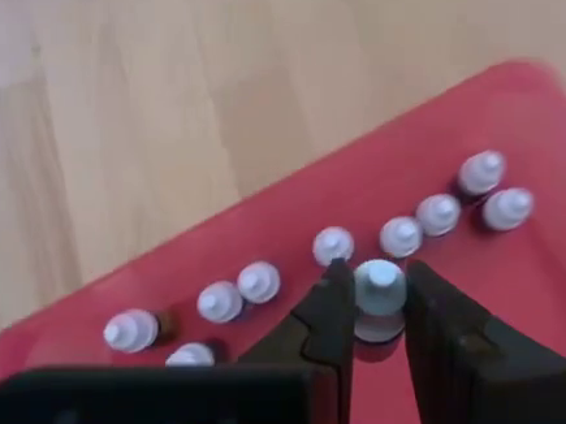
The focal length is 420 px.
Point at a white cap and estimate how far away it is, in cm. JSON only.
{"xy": [129, 333], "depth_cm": 17.7}
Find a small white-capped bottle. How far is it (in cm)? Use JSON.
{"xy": [219, 299], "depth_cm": 17.9}
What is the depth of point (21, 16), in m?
0.262
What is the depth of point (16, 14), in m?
0.262
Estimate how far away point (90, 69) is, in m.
0.253
